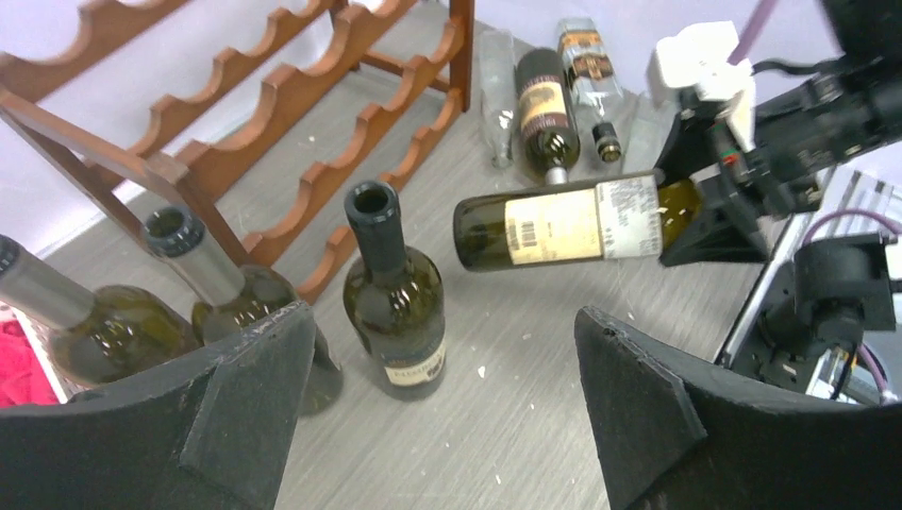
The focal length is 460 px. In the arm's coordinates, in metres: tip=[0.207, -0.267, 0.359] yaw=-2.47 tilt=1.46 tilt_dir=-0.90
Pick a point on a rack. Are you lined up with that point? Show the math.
Rack: at (193, 175)
Spot straight below the gripper: (448, 478)
Offset right in the image ≈ -0.166 m
Offset up in the image ≈ 0.145 m
Image right, in the arm's axes = (cos(yaw), sin(yaw)) = (cos(-2.47), sin(-2.47)) = (-0.783, -0.622)
Image up, in the arm's axes = (-sin(yaw), cos(yaw)) = (0.622, -0.783)
Move = offset right × image right + offset up × image up = -0.166 × (-0.783, -0.622) + 0.145 × (0.622, -0.783) = (0.220, -0.010) m
Target = tip + move = (0.207, -0.267) + (0.220, -0.010) = (0.427, -0.277) m
Length of the move = √(0.220² + (-0.010)²) = 0.220 m
Lined up (within 0.02 m)? 0.220 ≥ 0.02, so no
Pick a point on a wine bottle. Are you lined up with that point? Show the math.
Wine bottle: at (612, 218)
Spot straight below the gripper: (448, 478)
Offset right in the image ≈ 0.134 m
Offset up in the image ≈ 0.165 m
Image right, in the arm's axes = (cos(yaw), sin(yaw)) = (cos(-2.47), sin(-2.47)) = (-0.783, -0.622)
Image up, in the arm's axes = (-sin(yaw), cos(yaw)) = (0.622, -0.783)
Move = offset right × image right + offset up × image up = 0.134 × (-0.783, -0.622) + 0.165 × (0.622, -0.783) = (-0.002, -0.213) m
Target = tip + move = (0.207, -0.267) + (-0.002, -0.213) = (0.205, -0.480) m
Length of the move = √((-0.002)² + (-0.213)²) = 0.213 m
Lined up (within 0.02 m)? 0.213 ≥ 0.02, so no
